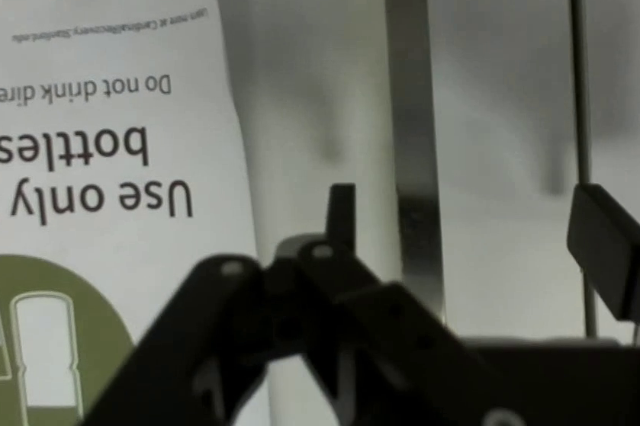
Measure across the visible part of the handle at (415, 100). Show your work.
Actual span ≈ 1.3 cm
Edge pixels: (391, 102), (433, 99)
Span in pixels = √((433 − 391)² + (102 − 99)²) = 42 px
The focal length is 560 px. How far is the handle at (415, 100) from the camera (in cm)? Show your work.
Depth = focal length × actual span ÷ span in pixels = 560 × 1.3 ÷ 42 = 17.3 cm
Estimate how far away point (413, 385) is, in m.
0.08
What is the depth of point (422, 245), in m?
0.17
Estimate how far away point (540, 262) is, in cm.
19.0
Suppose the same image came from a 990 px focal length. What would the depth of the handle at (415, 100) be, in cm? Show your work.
Depth = focal length × actual span ÷ span in pixels = 990 × 1.3 ÷ 42 = 30.6 cm
